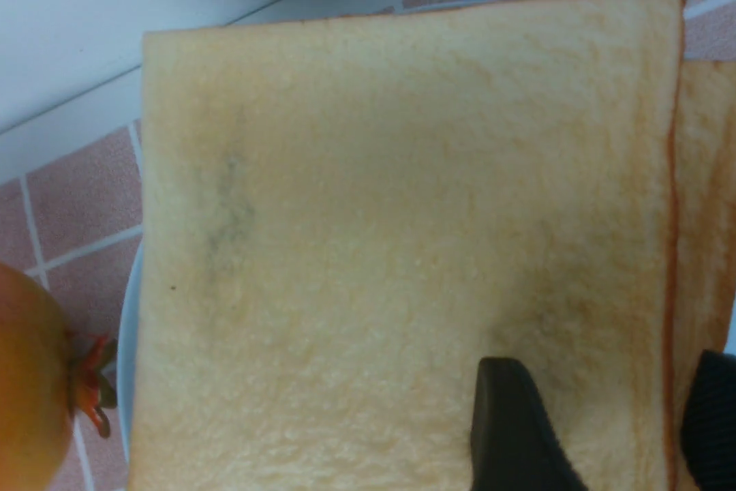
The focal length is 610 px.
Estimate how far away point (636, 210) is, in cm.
11.2
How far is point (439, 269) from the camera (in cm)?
12.2
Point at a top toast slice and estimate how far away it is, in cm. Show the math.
Position in the image: (373, 238)
Opposite edges: (144, 246), (675, 244)
Size in the image = sqrt((675 - 144)^2 + (246 - 244)^2) = 531 px
Real size ≈ 10.8 cm
Depth = focal length * real size / size in the image = 610 * 10.8 / 531 = 12.4 cm
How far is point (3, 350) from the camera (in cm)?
15.8
